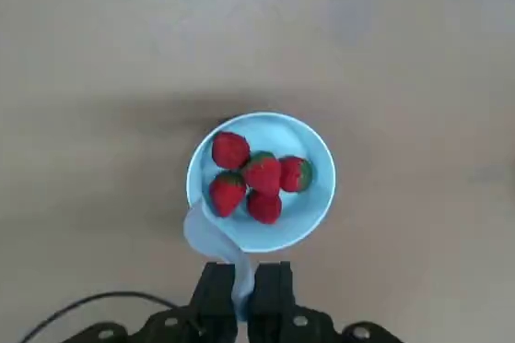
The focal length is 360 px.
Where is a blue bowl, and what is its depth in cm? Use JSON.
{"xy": [281, 135], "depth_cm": 31.0}
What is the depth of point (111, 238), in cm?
32.6
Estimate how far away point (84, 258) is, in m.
0.328
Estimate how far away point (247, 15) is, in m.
0.286
